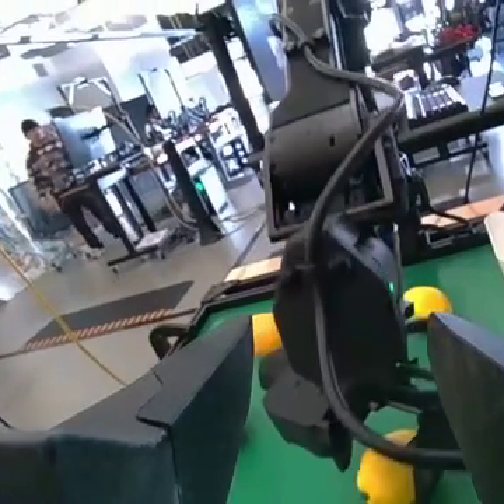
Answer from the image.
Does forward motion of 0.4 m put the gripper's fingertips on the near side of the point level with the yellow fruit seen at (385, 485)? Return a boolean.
false

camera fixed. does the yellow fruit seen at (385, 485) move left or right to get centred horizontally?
left

